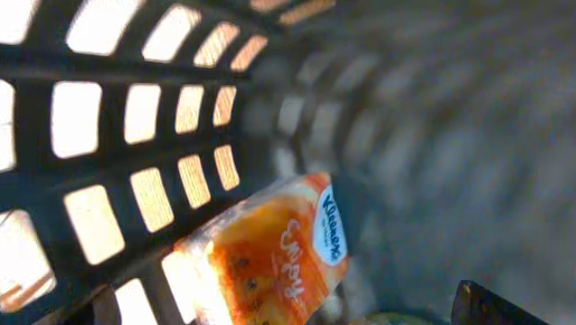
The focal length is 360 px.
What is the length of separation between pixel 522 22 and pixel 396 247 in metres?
0.104

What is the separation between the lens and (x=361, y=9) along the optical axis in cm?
14.8

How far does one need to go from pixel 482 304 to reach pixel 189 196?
103 millimetres

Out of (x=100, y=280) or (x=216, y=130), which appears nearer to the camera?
(x=100, y=280)

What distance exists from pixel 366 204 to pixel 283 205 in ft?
0.160

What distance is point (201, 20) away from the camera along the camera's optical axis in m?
0.112

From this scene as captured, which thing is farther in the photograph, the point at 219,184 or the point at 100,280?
the point at 219,184

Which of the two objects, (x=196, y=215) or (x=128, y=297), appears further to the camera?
(x=196, y=215)

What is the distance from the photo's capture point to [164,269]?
0.400 ft

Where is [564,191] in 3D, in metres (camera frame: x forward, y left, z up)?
(0.142, -0.109, -0.011)

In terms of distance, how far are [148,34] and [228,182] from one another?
0.077m

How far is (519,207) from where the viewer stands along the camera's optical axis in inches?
5.85

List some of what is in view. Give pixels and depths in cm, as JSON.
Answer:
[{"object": "basket", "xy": [153, 118], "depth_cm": 12.3}, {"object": "orange packet", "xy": [270, 269], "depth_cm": 12.6}]

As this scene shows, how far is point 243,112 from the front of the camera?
0.171 meters

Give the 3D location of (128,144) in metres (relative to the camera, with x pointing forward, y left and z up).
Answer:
(0.115, 0.051, 0.006)

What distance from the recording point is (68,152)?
98mm

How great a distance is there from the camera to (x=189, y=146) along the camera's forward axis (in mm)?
142

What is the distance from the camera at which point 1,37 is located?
0.242 feet
